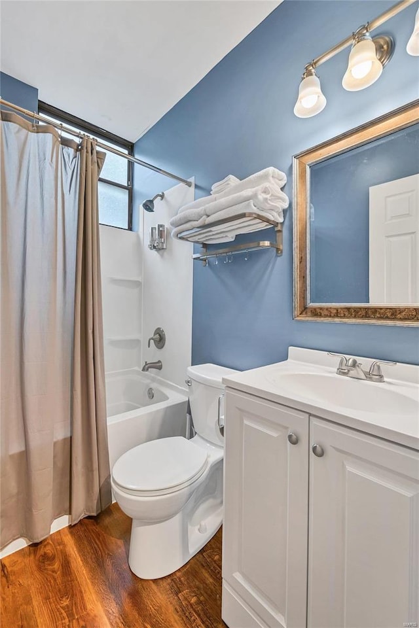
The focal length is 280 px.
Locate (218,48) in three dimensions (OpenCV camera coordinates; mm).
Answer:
(53, -1610, 1673)

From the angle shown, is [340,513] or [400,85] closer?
[340,513]

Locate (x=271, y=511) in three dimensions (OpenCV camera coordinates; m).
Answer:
(0.19, 0.62, 0.86)

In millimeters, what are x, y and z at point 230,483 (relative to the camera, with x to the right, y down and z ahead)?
(74, 612, 997)

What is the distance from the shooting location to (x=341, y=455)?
2.33ft

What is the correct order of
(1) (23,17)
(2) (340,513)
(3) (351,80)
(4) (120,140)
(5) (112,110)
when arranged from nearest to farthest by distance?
1. (2) (340,513)
2. (3) (351,80)
3. (1) (23,17)
4. (5) (112,110)
5. (4) (120,140)

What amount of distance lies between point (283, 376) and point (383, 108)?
1098 mm

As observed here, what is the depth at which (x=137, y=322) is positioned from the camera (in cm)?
261

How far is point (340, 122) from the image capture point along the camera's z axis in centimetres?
118

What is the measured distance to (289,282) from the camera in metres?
1.39

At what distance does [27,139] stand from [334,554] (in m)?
2.03

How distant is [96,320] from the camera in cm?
155

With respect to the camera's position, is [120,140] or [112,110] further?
[120,140]

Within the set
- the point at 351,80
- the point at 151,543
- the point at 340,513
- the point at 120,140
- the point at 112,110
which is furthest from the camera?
the point at 120,140

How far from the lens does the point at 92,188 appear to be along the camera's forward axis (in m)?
1.59

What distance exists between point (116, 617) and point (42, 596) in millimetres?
332

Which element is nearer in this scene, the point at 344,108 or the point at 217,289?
the point at 344,108

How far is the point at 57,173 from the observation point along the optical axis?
146cm

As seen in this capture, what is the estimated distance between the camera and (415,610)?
60cm

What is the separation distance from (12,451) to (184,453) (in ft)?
2.74

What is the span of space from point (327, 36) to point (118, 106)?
1607 millimetres

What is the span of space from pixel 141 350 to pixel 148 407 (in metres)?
0.85

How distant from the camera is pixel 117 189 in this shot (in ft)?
8.75
